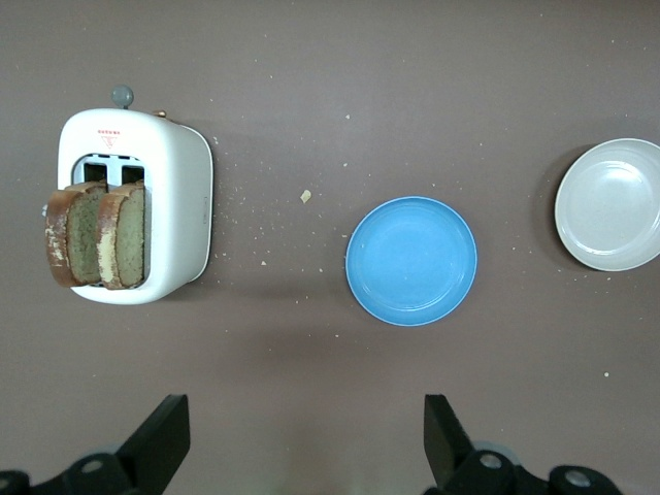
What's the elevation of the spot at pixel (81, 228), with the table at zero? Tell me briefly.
Its height is 210 millimeters.

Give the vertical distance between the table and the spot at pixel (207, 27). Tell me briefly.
Its height is 0 millimeters.

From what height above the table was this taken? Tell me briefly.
It's 612 millimeters up.

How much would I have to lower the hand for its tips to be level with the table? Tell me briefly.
The drop is 460 millimeters.

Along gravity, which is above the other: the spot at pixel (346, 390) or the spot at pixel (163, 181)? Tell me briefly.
It's the spot at pixel (163, 181).

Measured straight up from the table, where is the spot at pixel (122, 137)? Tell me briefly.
It's 165 millimeters up.

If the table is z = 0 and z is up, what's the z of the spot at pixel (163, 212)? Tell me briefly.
It's 164 millimeters up.

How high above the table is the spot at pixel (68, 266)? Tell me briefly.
It's 233 millimeters up.

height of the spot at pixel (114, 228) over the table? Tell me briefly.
Its height is 234 millimeters.

